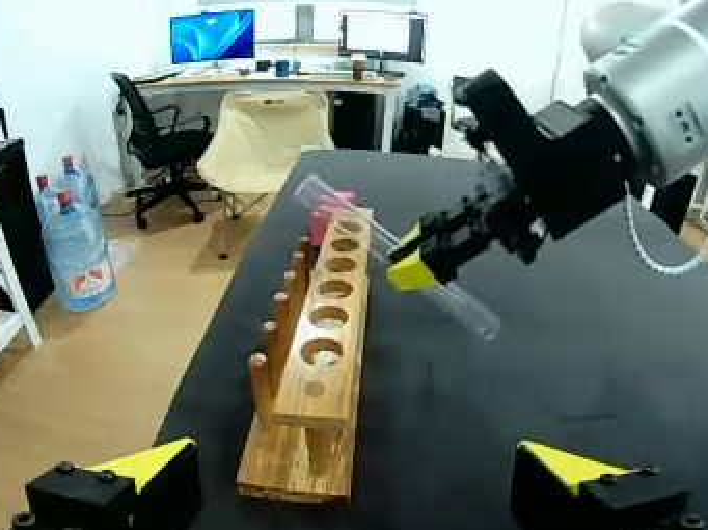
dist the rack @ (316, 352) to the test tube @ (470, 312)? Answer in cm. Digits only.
15.5
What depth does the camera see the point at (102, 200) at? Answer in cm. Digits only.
251.3
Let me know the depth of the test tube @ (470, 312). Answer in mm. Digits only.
342
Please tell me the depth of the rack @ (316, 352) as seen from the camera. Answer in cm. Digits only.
23.7
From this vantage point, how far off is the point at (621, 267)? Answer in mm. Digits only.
517
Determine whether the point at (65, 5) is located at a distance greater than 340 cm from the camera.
no
